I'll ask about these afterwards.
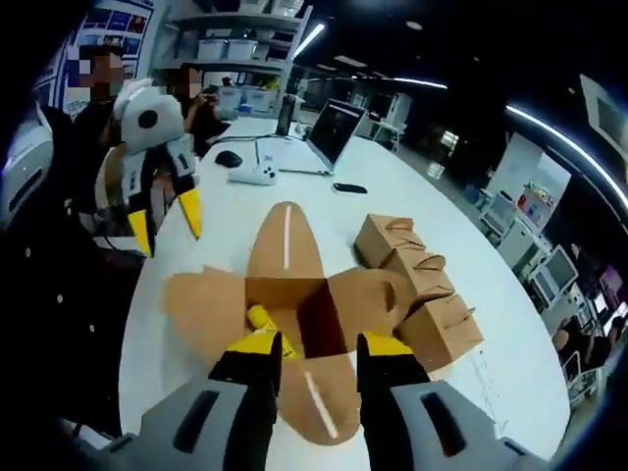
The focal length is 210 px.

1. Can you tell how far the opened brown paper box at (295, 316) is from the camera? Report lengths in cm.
27.7
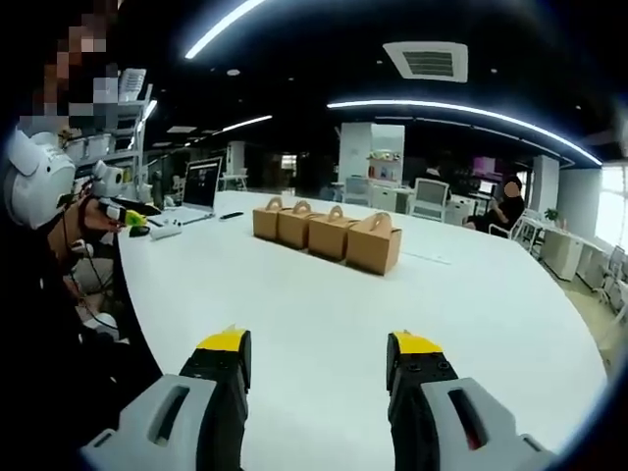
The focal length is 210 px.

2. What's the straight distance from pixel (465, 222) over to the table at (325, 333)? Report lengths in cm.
272.9
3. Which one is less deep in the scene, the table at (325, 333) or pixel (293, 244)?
table at (325, 333)
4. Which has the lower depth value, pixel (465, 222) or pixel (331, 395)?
pixel (331, 395)
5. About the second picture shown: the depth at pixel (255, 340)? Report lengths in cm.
23.3
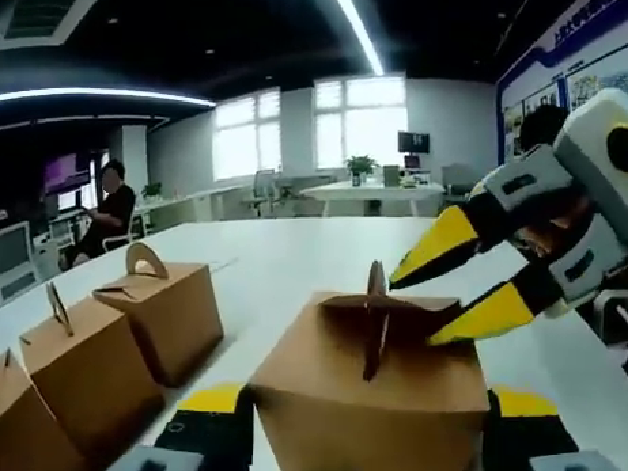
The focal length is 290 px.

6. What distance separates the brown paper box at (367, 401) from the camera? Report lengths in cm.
8.9
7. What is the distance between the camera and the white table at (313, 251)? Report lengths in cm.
57.7
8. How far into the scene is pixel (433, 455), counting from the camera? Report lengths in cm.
8.3
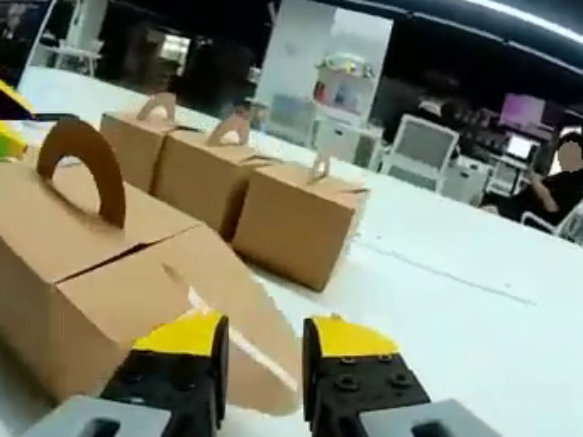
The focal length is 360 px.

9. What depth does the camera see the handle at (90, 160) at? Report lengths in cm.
13.6
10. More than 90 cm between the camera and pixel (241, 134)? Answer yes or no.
no
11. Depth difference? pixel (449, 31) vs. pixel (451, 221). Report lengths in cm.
361.6
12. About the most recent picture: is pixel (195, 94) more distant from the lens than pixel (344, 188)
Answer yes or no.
yes
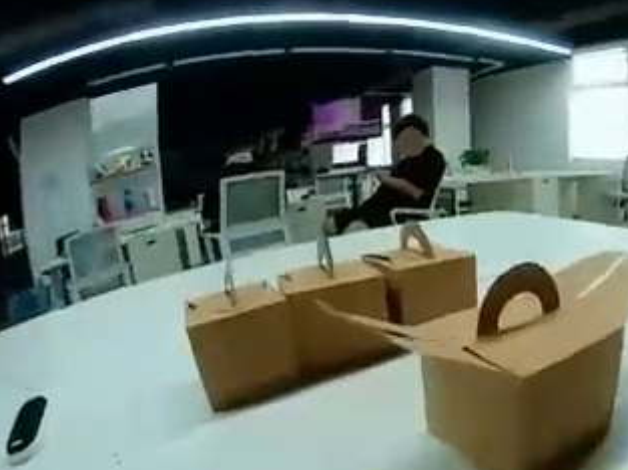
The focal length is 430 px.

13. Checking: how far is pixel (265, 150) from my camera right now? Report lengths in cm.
553.7
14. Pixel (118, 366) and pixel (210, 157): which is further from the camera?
pixel (210, 157)
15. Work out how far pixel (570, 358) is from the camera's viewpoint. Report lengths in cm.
18.6
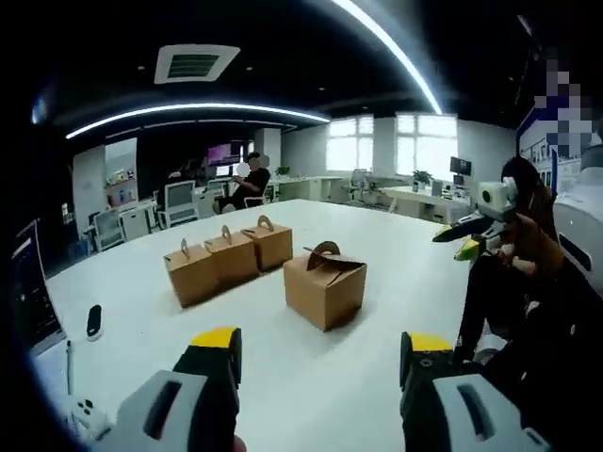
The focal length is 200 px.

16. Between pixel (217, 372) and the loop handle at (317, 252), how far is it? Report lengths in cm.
23.6
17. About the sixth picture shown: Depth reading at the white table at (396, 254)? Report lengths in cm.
52.8
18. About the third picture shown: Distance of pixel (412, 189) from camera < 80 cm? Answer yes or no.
no
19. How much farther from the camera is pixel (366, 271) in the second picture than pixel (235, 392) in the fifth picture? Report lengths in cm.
6.9
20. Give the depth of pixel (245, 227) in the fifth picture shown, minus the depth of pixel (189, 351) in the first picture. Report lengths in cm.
254.8
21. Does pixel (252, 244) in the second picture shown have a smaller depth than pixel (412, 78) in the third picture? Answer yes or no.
yes
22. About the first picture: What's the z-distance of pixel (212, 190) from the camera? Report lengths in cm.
46.2
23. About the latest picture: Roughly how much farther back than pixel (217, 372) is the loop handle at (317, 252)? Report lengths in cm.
22.9
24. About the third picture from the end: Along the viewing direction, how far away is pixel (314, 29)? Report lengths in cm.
479.3
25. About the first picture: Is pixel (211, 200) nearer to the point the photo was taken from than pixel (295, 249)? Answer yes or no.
no
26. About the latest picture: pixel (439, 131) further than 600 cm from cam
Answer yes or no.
no
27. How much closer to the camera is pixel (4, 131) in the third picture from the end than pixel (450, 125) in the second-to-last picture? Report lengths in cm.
605.3
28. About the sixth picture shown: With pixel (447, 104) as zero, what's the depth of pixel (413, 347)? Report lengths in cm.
-280.1
